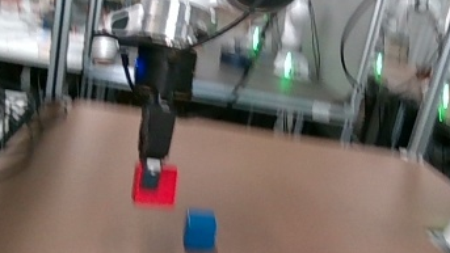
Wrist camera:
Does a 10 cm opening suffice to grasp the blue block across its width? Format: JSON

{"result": true}

